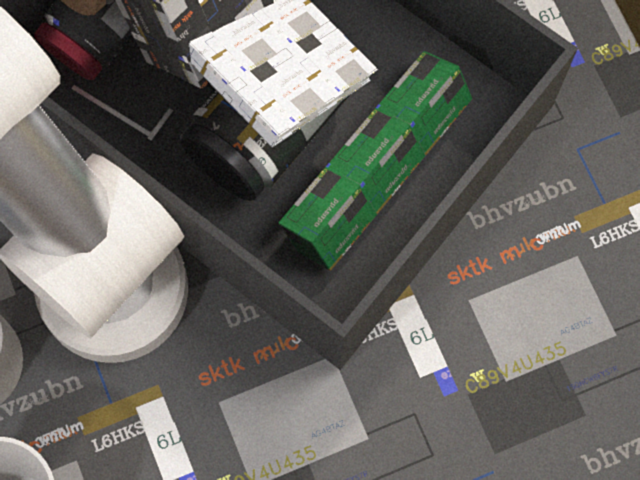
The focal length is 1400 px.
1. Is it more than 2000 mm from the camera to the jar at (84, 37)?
no
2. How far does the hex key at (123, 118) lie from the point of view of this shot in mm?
1204 mm
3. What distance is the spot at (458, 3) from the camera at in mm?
1167 mm
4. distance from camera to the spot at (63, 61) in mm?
1208 mm
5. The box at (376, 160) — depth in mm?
1142 mm
